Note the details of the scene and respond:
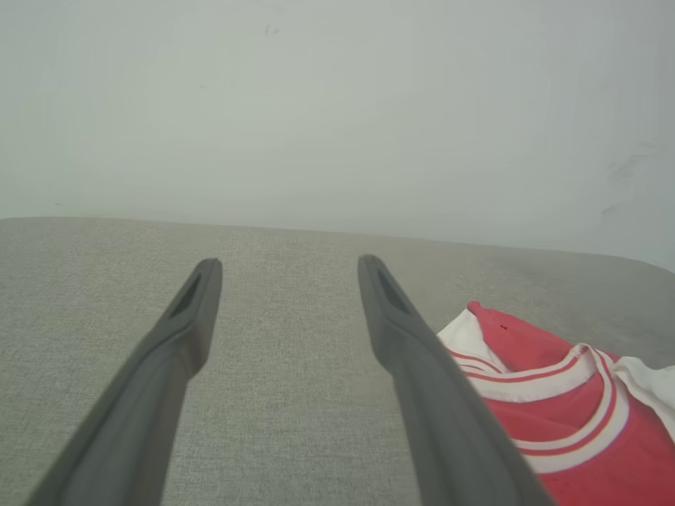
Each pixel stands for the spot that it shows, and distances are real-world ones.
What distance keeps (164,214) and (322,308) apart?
44.4cm

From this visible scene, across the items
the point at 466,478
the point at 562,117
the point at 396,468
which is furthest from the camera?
the point at 562,117

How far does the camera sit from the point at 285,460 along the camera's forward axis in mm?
210

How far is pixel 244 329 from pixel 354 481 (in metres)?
0.141

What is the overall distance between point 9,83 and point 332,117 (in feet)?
1.714

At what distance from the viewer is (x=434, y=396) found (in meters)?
0.065

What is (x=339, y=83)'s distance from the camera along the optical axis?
22.00 inches

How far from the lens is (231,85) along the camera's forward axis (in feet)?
1.742

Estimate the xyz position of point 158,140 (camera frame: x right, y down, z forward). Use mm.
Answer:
(-306, -193, 552)

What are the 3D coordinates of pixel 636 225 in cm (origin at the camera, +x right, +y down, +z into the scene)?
(67.7, -6.2, 81.3)

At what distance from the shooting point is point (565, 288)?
1.484 ft

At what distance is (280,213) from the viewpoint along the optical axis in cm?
65.7

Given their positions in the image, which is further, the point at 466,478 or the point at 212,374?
the point at 212,374

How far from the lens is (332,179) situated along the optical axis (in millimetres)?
640

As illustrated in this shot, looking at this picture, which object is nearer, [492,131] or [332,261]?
[332,261]

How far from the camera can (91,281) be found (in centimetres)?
31.1

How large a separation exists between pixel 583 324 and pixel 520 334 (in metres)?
0.125

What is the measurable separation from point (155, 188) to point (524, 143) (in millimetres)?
693

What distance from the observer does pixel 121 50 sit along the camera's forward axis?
0.477 metres

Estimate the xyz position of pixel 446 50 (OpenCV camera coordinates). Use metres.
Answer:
(0.177, -0.331, 0.561)

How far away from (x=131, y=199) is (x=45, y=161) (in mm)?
154

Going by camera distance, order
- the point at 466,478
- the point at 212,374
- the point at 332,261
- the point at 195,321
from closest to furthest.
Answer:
the point at 466,478 < the point at 195,321 < the point at 212,374 < the point at 332,261

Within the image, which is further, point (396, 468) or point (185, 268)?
point (185, 268)
